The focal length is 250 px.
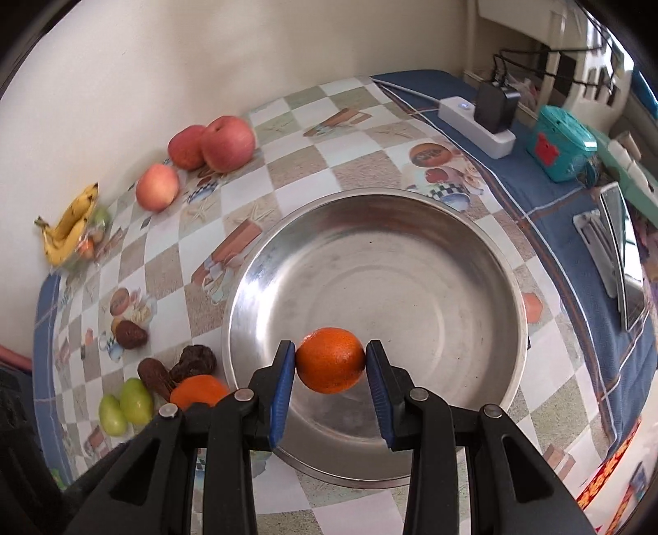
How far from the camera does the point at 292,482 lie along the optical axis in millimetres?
154

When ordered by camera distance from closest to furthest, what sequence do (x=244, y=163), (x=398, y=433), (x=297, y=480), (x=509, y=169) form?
(x=398, y=433)
(x=297, y=480)
(x=509, y=169)
(x=244, y=163)

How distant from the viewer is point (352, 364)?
11.1 cm

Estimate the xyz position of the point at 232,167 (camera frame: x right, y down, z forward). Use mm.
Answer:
(-123, -149, 285)

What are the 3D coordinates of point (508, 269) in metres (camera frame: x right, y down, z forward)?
(0.137, -0.010, 0.155)

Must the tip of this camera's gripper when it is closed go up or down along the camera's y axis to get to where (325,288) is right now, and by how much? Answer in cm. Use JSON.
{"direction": "up", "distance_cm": 3.2}

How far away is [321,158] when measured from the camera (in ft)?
0.857

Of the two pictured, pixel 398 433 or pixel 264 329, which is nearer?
pixel 398 433

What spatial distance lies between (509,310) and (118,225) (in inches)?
22.05

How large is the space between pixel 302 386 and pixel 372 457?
7.7 cm

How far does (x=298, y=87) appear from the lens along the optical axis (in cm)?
35.1

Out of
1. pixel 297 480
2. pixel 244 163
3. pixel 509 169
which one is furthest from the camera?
pixel 244 163

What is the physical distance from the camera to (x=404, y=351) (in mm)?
182

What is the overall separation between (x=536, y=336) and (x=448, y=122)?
290 millimetres

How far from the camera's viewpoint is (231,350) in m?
0.175

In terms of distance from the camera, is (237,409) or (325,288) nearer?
(237,409)

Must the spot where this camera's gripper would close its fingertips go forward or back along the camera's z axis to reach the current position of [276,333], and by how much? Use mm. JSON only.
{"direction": "forward", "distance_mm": 74}

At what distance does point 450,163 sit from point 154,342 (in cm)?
37.9

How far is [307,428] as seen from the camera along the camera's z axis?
0.546 feet

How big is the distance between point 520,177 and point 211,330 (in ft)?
1.233

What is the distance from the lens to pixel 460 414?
70 millimetres

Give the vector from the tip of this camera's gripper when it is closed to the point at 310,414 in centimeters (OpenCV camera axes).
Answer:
(-1.4, 6.4, 4.5)

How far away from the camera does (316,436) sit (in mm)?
162

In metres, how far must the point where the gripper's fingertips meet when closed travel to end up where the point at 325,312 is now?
0.077

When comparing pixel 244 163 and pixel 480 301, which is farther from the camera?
pixel 244 163

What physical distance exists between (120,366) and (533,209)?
509 millimetres

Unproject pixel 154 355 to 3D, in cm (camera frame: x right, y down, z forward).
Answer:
(-19.0, 8.0, 22.1)
